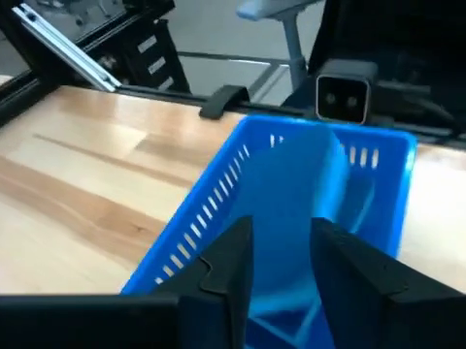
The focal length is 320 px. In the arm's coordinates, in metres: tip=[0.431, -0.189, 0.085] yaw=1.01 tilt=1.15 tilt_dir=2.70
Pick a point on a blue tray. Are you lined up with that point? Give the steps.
Blue tray: at (381, 149)
Spot straight below the gripper: (319, 330)
Error right in the image ≈ 0.055 m
Error up in the image ≈ 0.082 m
Image right, in the arm's axes = (cos(yaw), sin(yaw)) = (cos(1.01), sin(1.01)) = (0.532, 0.847)
Image up, in the arm's axes = (-sin(yaw), cos(yaw)) = (-0.847, 0.532)
Move = error right × image right + error up × image up = 0.055 × (0.532, 0.847) + 0.082 × (-0.847, 0.532) = (-0.040, 0.090) m
New position = tip + move = (0.431, -0.189) + (-0.040, 0.090) = (0.391, -0.099) m
Distance to move = √((-0.040)² + 0.090²) = 0.098 m
Lined up (within 0.02 m)? 0.098 ≥ 0.02, so no
